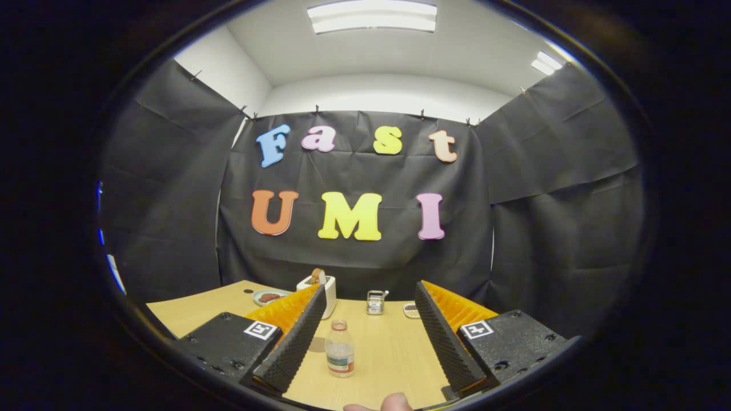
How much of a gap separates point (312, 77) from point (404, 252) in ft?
7.401

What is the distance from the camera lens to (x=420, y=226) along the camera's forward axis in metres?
1.005

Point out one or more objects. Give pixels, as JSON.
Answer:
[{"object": "bottle", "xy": [340, 349]}]

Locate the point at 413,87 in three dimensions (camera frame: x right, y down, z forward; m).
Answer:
(0.413, -1.391, 1.384)

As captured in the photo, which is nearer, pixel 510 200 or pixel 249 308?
pixel 249 308

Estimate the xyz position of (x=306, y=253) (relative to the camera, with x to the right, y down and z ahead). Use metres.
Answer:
(-0.358, 0.261, 0.982)

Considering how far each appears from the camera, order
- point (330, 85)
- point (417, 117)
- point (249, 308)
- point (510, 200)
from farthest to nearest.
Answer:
point (330, 85) → point (417, 117) → point (510, 200) → point (249, 308)

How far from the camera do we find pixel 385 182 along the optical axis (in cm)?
109.7

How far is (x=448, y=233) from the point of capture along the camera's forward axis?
39.68 inches

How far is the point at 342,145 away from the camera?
1164 millimetres

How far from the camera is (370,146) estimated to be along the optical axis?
1156 mm

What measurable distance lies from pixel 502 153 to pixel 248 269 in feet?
6.083

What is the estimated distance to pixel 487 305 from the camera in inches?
33.55

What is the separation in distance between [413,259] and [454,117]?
132.9 cm

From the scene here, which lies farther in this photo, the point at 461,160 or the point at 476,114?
the point at 476,114

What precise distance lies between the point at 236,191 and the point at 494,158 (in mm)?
1814

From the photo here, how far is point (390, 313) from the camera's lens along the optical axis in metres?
0.678

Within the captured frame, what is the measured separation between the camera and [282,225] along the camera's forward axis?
3.387 feet
